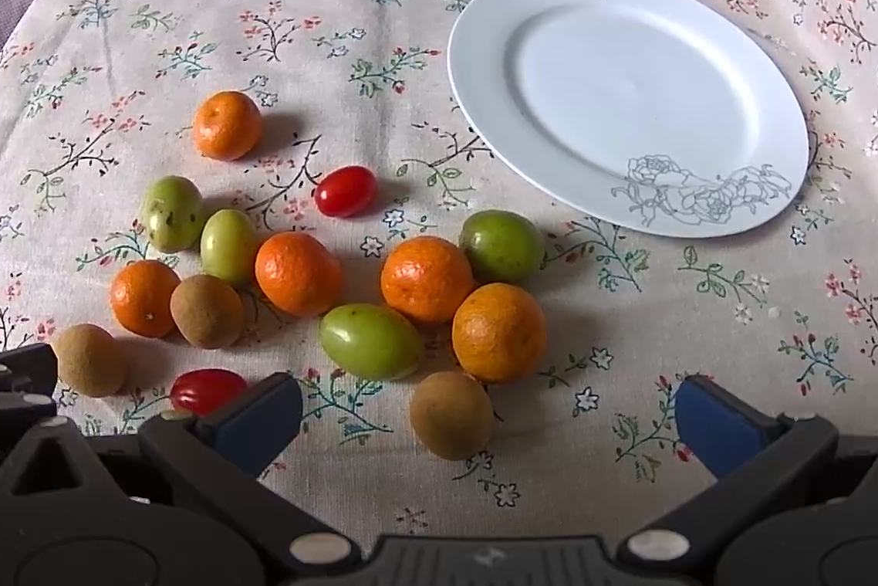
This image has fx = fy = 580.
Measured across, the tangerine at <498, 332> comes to 3.3 cm.
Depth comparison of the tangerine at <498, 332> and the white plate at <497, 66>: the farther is the white plate.
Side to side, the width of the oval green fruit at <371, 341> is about 3.6 cm.
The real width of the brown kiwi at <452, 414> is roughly 2.7 cm.
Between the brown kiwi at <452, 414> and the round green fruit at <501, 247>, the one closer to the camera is the brown kiwi.
